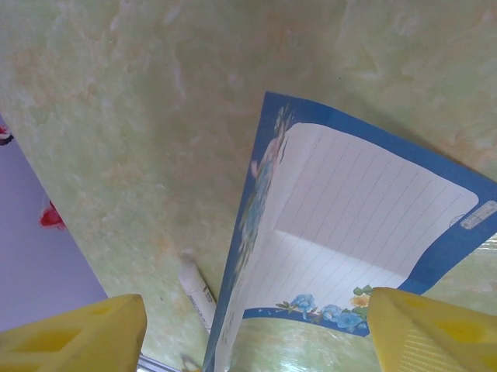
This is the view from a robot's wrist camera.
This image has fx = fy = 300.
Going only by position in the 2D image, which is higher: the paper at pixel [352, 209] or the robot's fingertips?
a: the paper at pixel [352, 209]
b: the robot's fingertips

a

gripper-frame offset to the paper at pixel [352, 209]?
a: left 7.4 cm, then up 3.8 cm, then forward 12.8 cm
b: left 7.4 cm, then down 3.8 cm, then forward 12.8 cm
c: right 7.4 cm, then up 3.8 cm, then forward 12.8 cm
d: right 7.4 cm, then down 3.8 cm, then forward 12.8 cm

d

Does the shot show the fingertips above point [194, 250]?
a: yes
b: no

b

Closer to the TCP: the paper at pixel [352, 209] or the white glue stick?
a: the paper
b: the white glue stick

a

